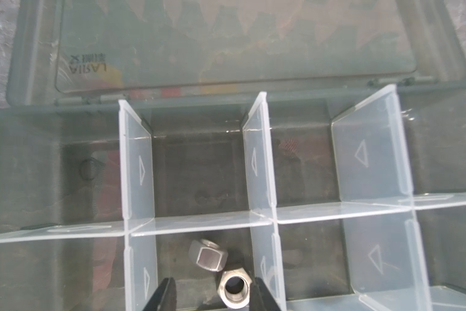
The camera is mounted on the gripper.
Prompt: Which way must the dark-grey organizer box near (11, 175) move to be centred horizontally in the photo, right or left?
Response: Right.

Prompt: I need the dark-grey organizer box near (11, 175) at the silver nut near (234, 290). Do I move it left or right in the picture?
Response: Right.

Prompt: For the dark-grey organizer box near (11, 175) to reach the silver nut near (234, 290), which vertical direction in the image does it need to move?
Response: Down.

